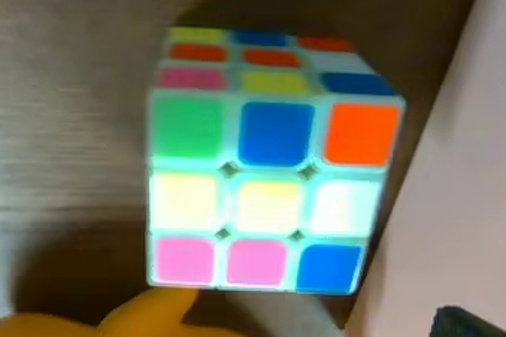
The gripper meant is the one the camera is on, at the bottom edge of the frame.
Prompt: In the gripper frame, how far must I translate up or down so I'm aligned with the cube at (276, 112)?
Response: up by 0.035 metres

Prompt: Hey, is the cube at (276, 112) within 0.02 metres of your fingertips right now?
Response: no

